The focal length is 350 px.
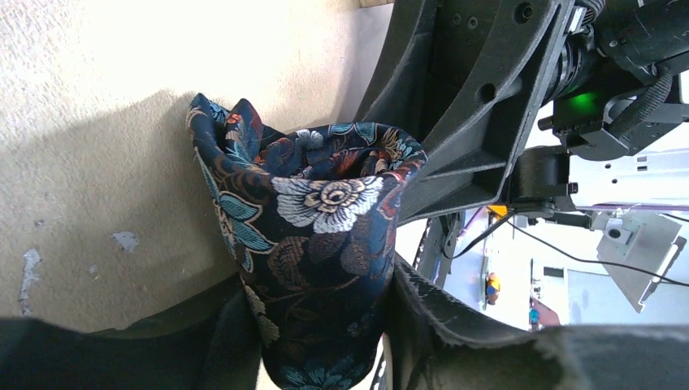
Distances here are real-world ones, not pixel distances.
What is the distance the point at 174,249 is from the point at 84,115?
0.152 feet

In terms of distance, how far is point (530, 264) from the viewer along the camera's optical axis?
317.3 centimetres

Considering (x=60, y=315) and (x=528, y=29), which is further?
(x=528, y=29)

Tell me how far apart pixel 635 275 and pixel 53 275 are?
98.3 cm

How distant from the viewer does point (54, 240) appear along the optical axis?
0.274 feet

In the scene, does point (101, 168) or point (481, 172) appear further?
point (481, 172)

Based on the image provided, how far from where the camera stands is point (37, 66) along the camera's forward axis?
0.079 metres

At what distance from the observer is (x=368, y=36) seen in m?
0.235

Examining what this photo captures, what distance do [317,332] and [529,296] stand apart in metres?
3.297

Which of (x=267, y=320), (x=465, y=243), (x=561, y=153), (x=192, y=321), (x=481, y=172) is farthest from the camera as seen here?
(x=465, y=243)

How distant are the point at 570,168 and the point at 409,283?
0.404m

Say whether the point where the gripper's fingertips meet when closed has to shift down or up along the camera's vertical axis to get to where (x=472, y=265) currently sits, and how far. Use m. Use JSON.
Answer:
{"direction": "down", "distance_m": 0.116}

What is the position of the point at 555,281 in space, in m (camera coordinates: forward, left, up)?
(3.145, -1.867, -0.754)

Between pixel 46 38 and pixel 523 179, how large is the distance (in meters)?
0.465

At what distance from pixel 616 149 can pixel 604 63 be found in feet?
0.203

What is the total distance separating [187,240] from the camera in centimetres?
11.7

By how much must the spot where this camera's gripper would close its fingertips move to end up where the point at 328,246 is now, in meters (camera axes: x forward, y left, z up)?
(-0.064, -0.003, 0.013)

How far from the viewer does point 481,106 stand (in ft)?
0.484

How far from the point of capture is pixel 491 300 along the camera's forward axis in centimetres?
90.0

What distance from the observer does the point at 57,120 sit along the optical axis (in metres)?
0.083

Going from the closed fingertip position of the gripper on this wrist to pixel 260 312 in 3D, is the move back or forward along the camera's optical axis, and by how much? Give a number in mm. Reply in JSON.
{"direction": "back", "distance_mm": 49}

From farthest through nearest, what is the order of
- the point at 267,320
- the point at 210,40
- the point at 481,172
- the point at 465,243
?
the point at 465,243 > the point at 481,172 > the point at 210,40 > the point at 267,320

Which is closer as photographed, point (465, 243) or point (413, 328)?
point (413, 328)

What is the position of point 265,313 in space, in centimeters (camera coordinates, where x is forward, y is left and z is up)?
(9.8, 2.4, -3.2)

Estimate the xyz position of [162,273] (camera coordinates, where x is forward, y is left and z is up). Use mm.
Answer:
(109, 59, -24)

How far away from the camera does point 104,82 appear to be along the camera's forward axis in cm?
9.2

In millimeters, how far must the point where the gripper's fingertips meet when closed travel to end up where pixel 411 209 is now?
49
